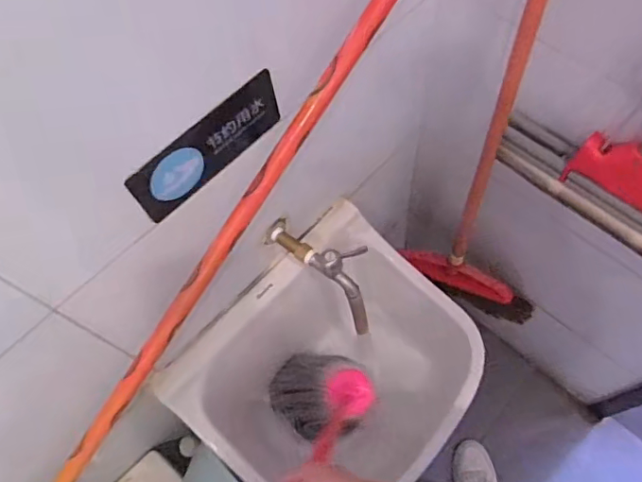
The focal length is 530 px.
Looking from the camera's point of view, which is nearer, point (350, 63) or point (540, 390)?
point (350, 63)

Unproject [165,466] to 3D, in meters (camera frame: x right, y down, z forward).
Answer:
(-0.253, 0.370, 0.886)

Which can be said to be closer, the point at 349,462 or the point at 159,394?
the point at 159,394

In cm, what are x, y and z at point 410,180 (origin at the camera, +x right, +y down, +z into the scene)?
(18.9, -12.5, 110.7)

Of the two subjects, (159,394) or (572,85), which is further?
(159,394)

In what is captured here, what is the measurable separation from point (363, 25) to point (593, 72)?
11.29 inches

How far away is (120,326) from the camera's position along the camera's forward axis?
62.9 centimetres

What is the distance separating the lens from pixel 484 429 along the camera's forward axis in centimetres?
122.7

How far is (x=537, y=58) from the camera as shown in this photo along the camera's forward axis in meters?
0.632

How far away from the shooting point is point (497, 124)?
2.253 ft

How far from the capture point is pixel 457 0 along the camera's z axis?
2.178ft

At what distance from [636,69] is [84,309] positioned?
0.655 meters

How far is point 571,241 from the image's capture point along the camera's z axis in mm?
881

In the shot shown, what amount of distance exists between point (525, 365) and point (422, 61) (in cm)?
78.7

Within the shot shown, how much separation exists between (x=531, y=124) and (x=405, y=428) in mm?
570

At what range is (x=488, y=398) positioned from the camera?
48.82 inches

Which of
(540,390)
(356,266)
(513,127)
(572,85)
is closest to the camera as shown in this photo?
(572,85)

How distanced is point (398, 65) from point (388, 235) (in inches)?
20.01

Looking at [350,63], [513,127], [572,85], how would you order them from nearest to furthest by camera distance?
[350,63] → [572,85] → [513,127]

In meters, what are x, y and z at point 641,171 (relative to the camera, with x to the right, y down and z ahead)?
(0.376, -0.082, 0.601)

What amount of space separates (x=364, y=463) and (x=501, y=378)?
451 millimetres

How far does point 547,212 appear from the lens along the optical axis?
0.871 m

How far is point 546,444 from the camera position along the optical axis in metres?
1.163
